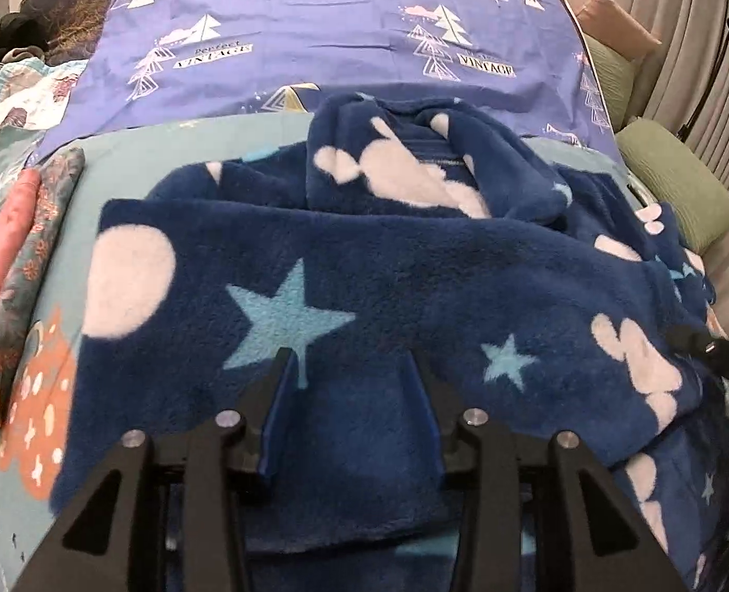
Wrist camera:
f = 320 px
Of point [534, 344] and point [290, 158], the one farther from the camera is point [290, 158].
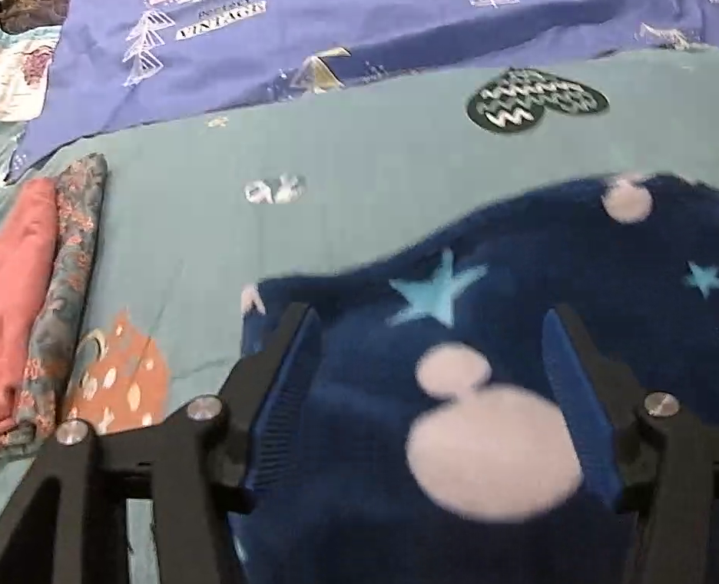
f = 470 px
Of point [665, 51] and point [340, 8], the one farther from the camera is point [340, 8].
